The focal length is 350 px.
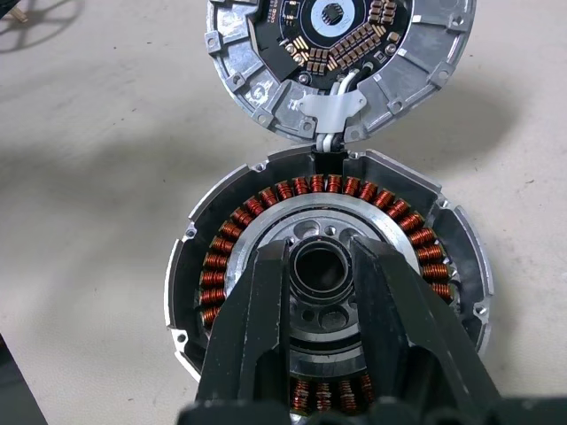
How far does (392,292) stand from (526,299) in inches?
2.93

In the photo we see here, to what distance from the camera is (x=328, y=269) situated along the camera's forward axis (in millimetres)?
108

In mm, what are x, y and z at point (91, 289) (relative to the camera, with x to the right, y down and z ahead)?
(-76, 31, 140)

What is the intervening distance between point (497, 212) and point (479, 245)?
4.2 centimetres

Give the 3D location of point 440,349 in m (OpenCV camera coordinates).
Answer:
(0.028, 0.024, 0.060)

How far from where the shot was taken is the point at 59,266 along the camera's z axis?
0.148m

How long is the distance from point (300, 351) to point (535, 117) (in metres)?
0.143

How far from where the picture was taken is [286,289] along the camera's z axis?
3.14 inches

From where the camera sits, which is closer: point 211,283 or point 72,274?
point 211,283

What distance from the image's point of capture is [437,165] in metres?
0.147

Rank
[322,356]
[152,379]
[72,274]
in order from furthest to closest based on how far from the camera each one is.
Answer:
[72,274]
[152,379]
[322,356]

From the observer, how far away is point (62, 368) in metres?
0.125

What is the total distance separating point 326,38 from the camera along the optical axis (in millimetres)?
122

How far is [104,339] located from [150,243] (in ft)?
0.132

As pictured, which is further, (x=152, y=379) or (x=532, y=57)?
(x=532, y=57)

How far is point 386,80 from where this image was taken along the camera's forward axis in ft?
0.379

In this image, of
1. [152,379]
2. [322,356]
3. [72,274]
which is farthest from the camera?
[72,274]

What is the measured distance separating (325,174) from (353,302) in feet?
0.150

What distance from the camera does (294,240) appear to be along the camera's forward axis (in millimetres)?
113

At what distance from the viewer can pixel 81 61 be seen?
0.745 feet

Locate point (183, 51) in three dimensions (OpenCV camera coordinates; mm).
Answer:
(-59, -99, 214)

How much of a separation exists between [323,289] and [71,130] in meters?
0.172

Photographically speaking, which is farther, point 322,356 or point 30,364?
point 30,364
